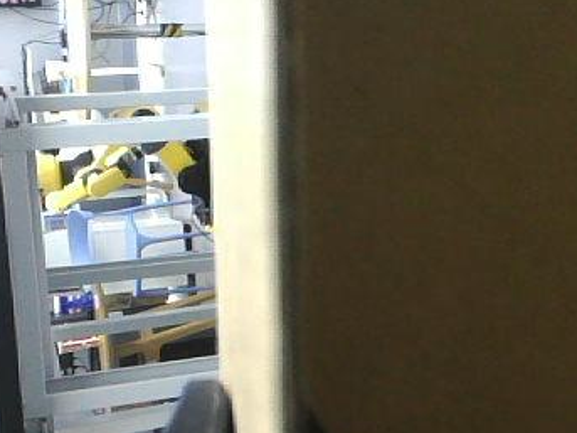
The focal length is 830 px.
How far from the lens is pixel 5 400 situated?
1887mm

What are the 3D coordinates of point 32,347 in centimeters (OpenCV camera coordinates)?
(-59.2, 30.4, 189.5)

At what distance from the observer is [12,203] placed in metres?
1.802

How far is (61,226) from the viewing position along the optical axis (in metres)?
5.041

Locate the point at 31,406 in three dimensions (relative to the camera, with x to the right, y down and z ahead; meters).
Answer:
(-0.606, 0.449, 1.930)

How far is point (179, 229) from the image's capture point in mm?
5153

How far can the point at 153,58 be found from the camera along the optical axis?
543.0 cm

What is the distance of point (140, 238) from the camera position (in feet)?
16.735

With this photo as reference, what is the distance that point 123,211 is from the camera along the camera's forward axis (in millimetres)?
5052

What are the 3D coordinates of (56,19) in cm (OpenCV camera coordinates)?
(-178.7, -151.8, 632.5)

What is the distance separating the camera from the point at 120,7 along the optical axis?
5.568 metres

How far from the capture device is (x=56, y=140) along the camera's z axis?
1.669m
